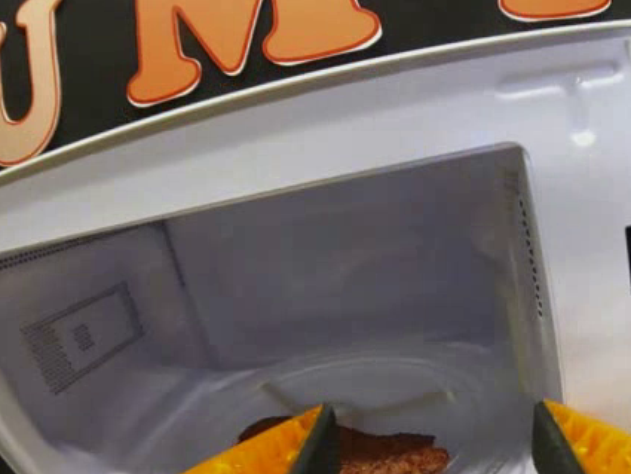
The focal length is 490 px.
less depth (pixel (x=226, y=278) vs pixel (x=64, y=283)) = Pixel (x=64, y=283).
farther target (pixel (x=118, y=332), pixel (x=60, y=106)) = Pixel (x=60, y=106).
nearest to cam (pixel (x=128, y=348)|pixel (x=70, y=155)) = Pixel (x=70, y=155).
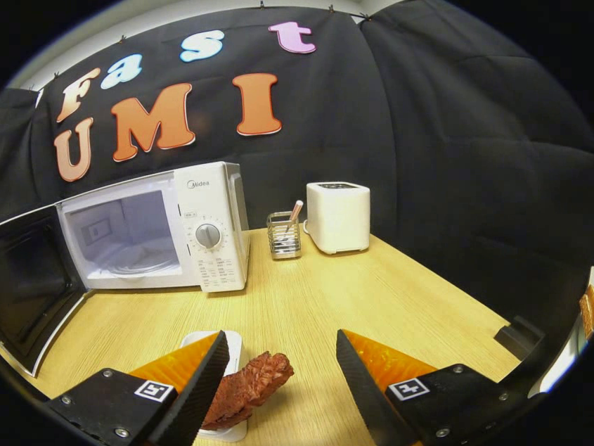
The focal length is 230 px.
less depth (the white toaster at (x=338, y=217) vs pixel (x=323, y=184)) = The white toaster at (x=338, y=217).
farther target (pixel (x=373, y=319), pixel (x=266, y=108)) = Pixel (x=266, y=108).
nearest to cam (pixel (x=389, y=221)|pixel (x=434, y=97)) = Pixel (x=434, y=97).
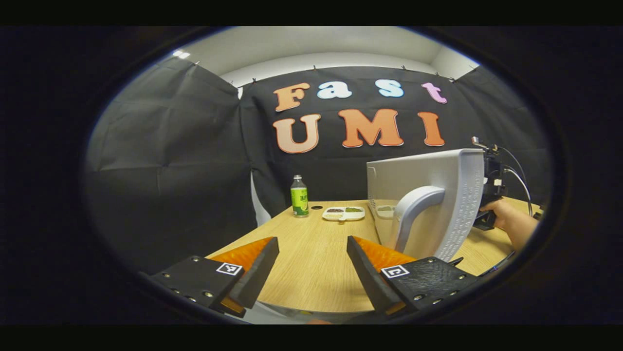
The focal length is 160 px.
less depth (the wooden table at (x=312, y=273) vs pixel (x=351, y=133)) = The wooden table at (x=312, y=273).
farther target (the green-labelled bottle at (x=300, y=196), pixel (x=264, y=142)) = Pixel (x=264, y=142).
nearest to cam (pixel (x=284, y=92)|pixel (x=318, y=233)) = Pixel (x=318, y=233).
